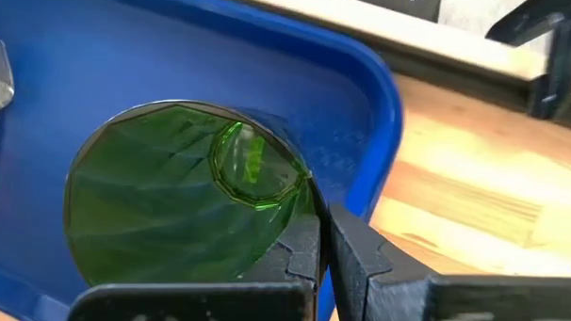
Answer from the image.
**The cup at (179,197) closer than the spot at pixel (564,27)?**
yes

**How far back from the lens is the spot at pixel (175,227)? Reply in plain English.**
Its depth is about 0.134 m.

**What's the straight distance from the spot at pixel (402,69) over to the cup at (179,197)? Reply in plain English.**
About 0.189 m.

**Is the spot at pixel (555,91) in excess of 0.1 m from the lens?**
yes

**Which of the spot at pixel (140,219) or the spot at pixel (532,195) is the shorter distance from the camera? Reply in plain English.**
Closer: the spot at pixel (140,219)

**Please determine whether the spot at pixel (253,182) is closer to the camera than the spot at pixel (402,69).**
yes

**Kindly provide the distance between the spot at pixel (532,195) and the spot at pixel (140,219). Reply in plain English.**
roughly 0.273 m

